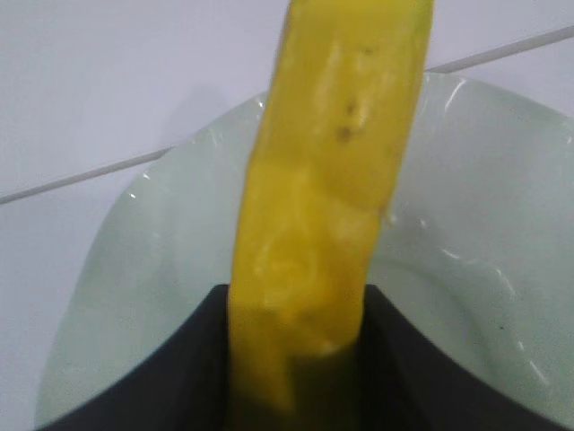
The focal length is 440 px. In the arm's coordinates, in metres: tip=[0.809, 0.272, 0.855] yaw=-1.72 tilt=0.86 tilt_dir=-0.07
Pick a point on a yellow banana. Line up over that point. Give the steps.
Yellow banana: pixel (327, 154)
Going straight down, the gripper lands at: (296, 317)
Offset right in the picture ≈ 0.010 m
Offset up in the picture ≈ 0.025 m
Picture right, in the arm's axes = (cos(yaw), sin(yaw)) = (cos(-1.72), sin(-1.72)) = (-0.149, -0.989)
Picture up, in the arm's axes = (-sin(yaw), cos(yaw)) = (0.989, -0.149)
Move = offset right × picture right + offset up × picture up = 0.010 × (-0.149, -0.989) + 0.025 × (0.989, -0.149) = (0.023, -0.014) m
Target = tip + move = (0.809, 0.272) + (0.023, -0.014) = (0.832, 0.258) m
Length of the move = √(0.023² + (-0.014)²) = 0.027 m
Already lined up (within 0.02 m)? 0.027 ≥ 0.02, so no
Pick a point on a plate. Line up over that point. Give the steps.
Plate: pixel (473, 259)
Going straight down, the gripper lands at: (296, 317)
Offset right in the picture ≈ 0.071 m
Offset up in the picture ≈ 0.039 m
Picture right, in the arm's axes = (cos(yaw), sin(yaw)) = (cos(-1.72), sin(-1.72)) = (-0.149, -0.989)
Picture up, in the arm's axes = (-sin(yaw), cos(yaw)) = (0.989, -0.149)
Move = offset right × picture right + offset up × picture up = 0.071 × (-0.149, -0.989) + 0.039 × (0.989, -0.149) = (0.028, -0.076) m
Target = tip + move = (0.809, 0.272) + (0.028, -0.076) = (0.837, 0.196) m
Length of the move = √(0.028² + (-0.076)²) = 0.081 m
Already lined up (within 0.02 m)? 0.081 ≥ 0.02, so no
